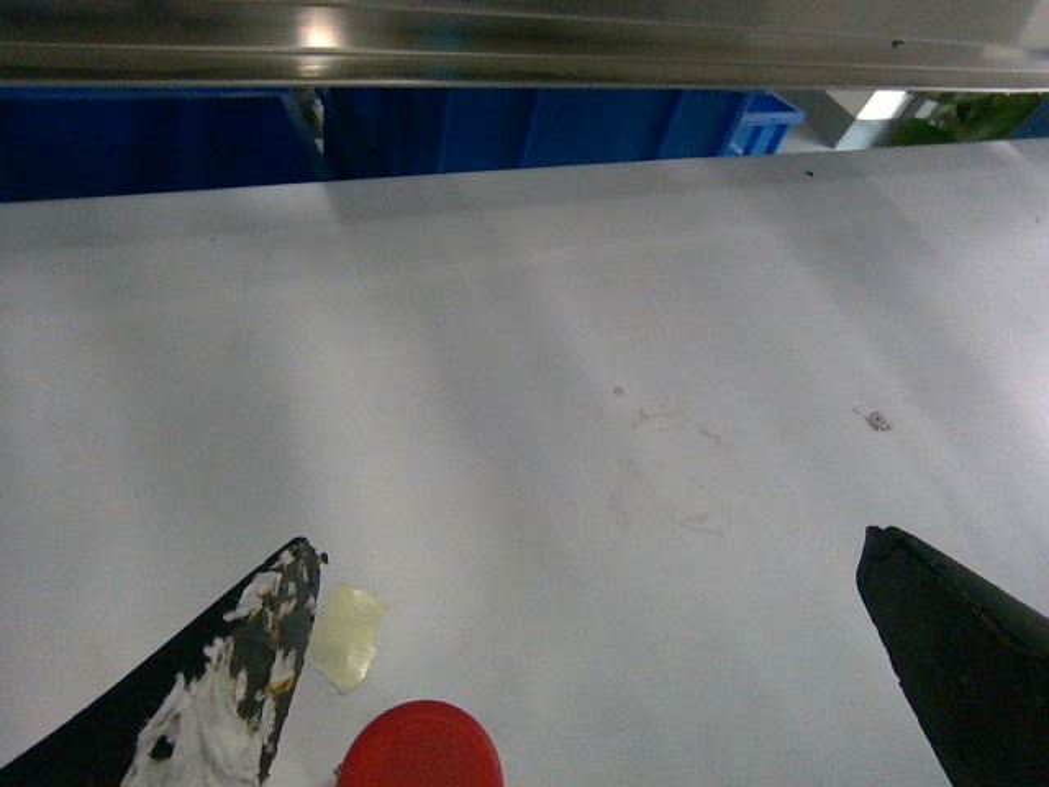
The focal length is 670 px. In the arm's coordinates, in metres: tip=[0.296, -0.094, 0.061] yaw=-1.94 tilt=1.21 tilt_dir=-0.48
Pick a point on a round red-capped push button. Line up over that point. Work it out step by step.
Round red-capped push button: at (423, 745)
Where the gripper would land: (447, 756)
Gap right in the image ≈ -0.016 m
Gap up in the image ≈ -0.011 m
Image right, in the arm's axes = (cos(yaw), sin(yaw)) = (cos(-1.94), sin(-1.94)) = (-0.361, -0.933)
Image up, in the arm's axes = (-sin(yaw), cos(yaw)) = (0.933, -0.361)
Move = gap right * image right + gap up * image up = -0.016 * (-0.361, -0.933) + (-0.011) * (0.933, -0.361) = (-0.004, 0.019) m
Goal = tip + move = (0.296, -0.094) + (-0.004, 0.019) = (0.292, -0.075) m
Length of the move = sqrt((-0.004)^2 + 0.019^2) = 0.019 m
Lined up already (within 0.02 m)? 0.019 < 0.02, so yes
